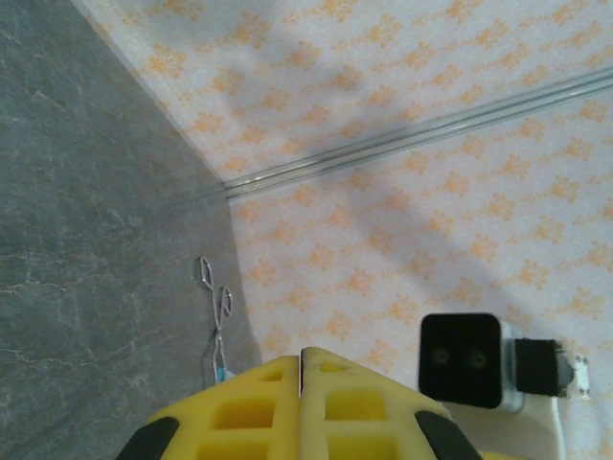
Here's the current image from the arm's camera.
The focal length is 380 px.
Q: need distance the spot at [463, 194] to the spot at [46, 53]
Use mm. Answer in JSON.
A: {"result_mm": 690}
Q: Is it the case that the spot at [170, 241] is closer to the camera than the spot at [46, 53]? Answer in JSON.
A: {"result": false}
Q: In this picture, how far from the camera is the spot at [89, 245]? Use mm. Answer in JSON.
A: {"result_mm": 304}
